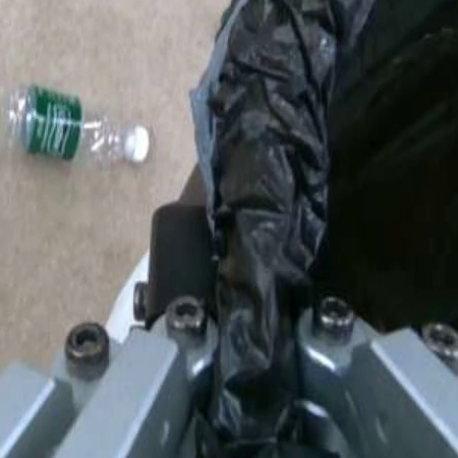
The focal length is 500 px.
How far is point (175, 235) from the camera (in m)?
0.123
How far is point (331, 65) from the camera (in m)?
0.112
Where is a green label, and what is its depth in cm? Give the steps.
Position in the image: (58, 117)
Edges: (33, 122), (82, 123)
Size in pixels = sqrt((82 - 33)^2 + (123 - 122)^2) = 49 px
True size: about 5.2 cm
Depth = focal length * true size / size in pixels = 500 * 5.2 / 49 = 53.1 cm
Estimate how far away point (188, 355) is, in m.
0.098
